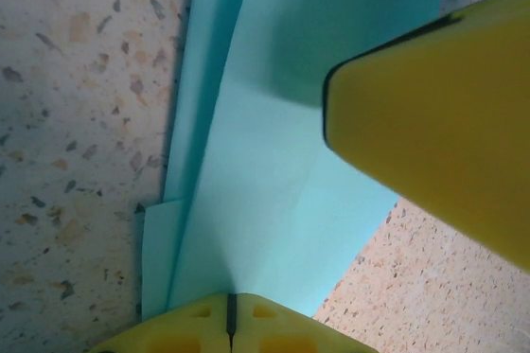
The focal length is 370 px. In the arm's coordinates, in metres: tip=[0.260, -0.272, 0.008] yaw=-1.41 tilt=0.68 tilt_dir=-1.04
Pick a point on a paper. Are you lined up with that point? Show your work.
Paper: at (282, 215)
Spot straight below the gripper: (226, 308)
Offset right in the image ≈ 0.018 m
Offset up in the image ≈ 0.021 m
Image right, in the arm's axes = (cos(yaw), sin(yaw)) = (cos(-1.41), sin(-1.41)) = (0.160, -0.987)
Image up, in the arm's axes = (-sin(yaw), cos(yaw)) = (0.987, 0.160)
Move = offset right × image right + offset up × image up = 0.018 × (0.160, -0.987) + 0.021 × (0.987, 0.160) = (0.024, -0.014) m
New position = tip + move = (0.260, -0.272) + (0.024, -0.014) = (0.284, -0.286) m
Distance to move = √(0.024² + (-0.014)²) = 0.028 m
Lined up (within 0.02 m)? 0.028 ≥ 0.02, so no
